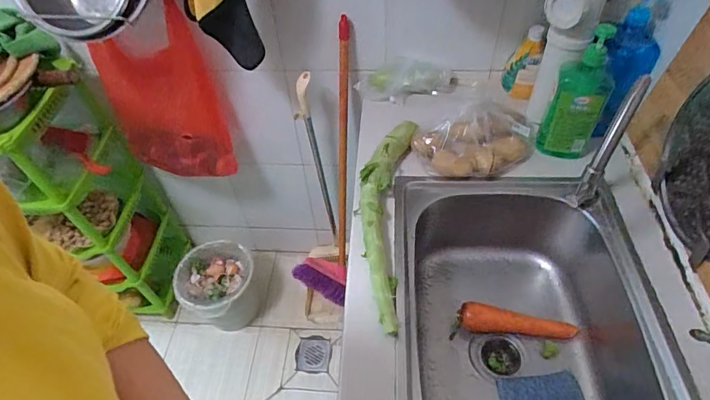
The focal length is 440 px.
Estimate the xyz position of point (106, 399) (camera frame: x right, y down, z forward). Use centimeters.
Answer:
(-13.4, 10.7, 23.5)

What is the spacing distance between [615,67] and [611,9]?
229 mm

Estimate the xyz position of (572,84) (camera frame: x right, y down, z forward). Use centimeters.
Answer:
(42.8, -22.8, 85.9)

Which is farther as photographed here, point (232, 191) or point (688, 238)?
point (232, 191)

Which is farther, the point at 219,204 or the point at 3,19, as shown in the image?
the point at 219,204

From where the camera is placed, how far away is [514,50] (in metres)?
1.05

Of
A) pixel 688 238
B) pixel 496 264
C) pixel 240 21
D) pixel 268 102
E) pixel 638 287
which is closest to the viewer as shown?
pixel 688 238

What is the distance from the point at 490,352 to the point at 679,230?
389 millimetres

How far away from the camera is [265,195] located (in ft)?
4.68

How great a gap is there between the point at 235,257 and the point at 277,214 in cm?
20.1

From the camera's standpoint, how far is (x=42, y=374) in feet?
0.67

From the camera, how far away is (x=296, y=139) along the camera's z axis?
47.12 inches

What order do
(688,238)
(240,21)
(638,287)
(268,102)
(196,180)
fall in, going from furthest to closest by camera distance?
(196,180) > (268,102) > (240,21) > (638,287) > (688,238)

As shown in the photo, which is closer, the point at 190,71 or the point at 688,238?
the point at 688,238

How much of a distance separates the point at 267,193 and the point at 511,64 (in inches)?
32.22

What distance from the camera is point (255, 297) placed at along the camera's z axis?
158.5 centimetres

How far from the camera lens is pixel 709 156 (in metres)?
0.64

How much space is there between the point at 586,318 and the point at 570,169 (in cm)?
31.2

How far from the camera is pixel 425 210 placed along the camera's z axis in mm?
900

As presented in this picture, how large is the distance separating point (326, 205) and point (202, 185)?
15.87 inches

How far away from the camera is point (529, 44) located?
1.03 m

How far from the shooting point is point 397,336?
656 millimetres

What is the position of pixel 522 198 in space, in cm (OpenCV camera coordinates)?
(34.2, -0.3, 89.3)
